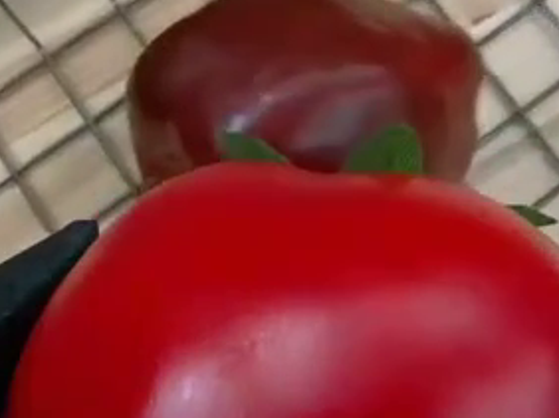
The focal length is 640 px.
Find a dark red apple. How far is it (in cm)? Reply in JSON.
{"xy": [302, 70], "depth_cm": 13.3}
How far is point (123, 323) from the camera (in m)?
0.062
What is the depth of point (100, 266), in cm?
7.0
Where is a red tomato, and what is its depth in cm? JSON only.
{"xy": [324, 339], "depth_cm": 5.6}
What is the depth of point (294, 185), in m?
0.072
